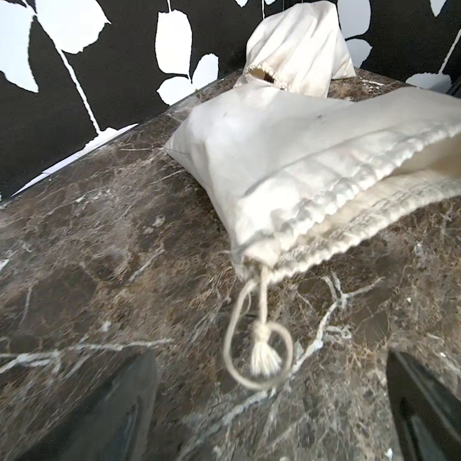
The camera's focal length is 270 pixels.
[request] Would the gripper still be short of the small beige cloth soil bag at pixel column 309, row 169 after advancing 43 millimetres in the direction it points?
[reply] yes
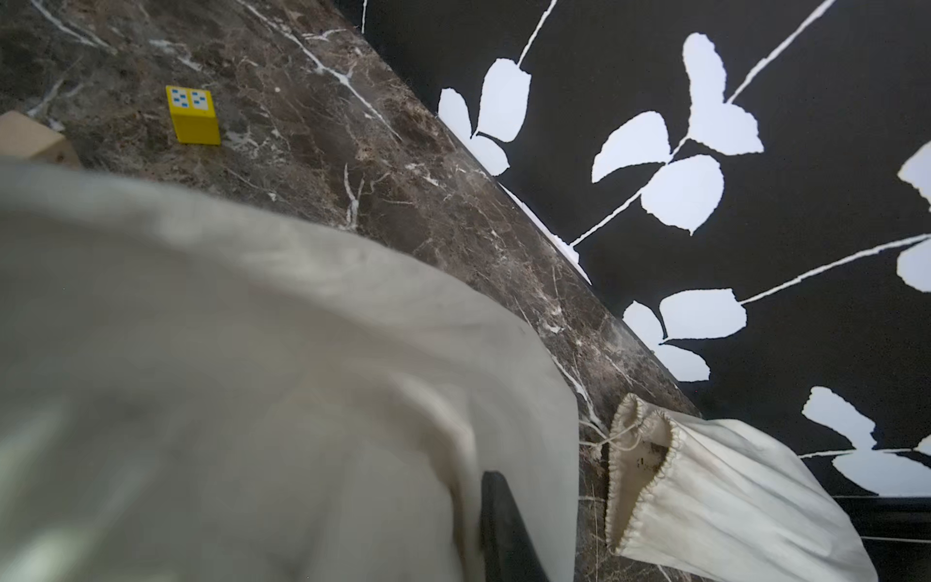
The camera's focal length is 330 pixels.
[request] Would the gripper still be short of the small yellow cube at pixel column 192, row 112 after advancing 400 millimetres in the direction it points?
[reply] no
